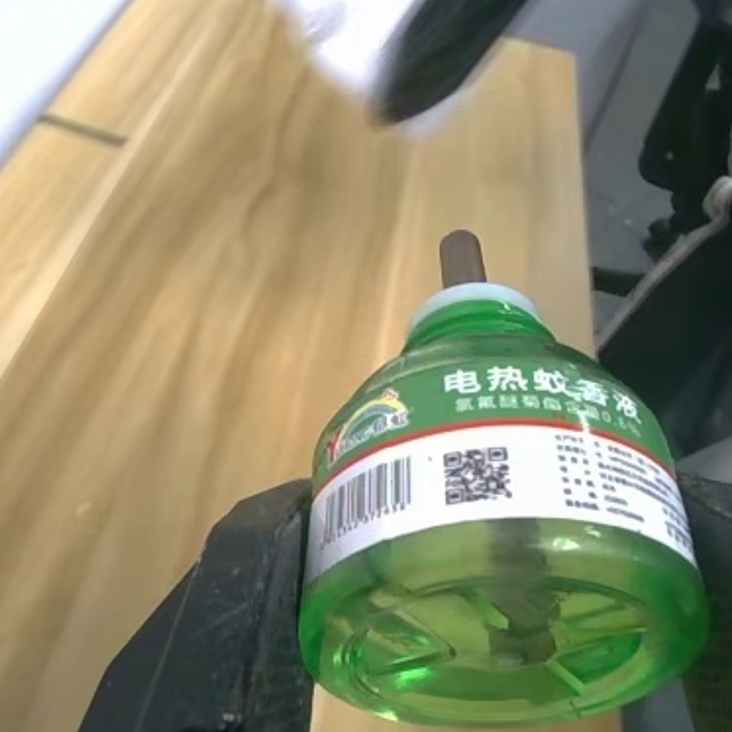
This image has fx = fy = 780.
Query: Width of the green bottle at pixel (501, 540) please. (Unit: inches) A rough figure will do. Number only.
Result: 2
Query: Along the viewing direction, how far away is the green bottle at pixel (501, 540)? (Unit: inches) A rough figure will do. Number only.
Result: 3
